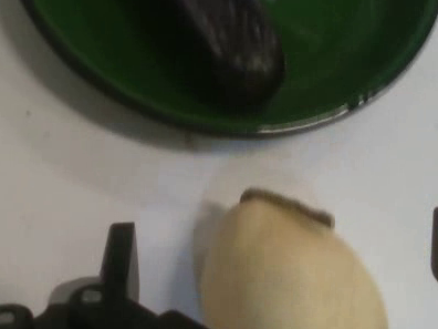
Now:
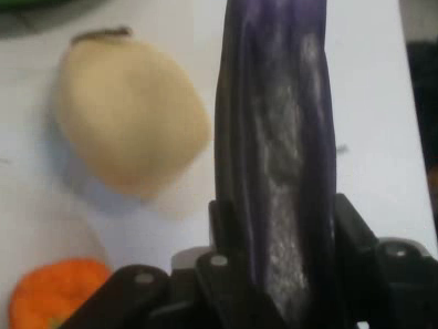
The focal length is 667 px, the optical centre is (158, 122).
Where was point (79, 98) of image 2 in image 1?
[255, 294]
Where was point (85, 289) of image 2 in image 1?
out of view
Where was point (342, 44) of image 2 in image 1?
out of view
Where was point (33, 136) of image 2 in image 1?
[155, 280]
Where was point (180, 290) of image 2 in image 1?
on the gripper
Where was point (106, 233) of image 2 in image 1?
out of view
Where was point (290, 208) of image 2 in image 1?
out of view
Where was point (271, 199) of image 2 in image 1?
out of view
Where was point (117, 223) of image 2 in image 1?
out of view
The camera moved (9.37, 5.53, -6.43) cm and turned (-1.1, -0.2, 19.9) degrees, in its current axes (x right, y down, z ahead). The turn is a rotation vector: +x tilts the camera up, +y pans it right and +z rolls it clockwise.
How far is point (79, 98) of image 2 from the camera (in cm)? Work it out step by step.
Same point in image 1: (255, 294)
Lens distortion: small
Corrected for the turn = (255, 294) rotated by (1.1, 0.2, -19.9) degrees = (307, 237)
Disparity in x = 307 - 79 = 228 px
Pixels from centre = 307 - 158 = 149 px
Depth = (focal length × move right - pixels from centre × move ahead) / disparity = (667 × 9.37 - 149 × (-6.43)) / 228 = (6249.79 - (-958.07)) / 228 = 7207.86 / 228 = 31.6 cm
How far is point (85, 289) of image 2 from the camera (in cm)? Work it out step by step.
Same point in image 1: out of view, so can't triangulate
Estimated depth ≈ 30.2 cm
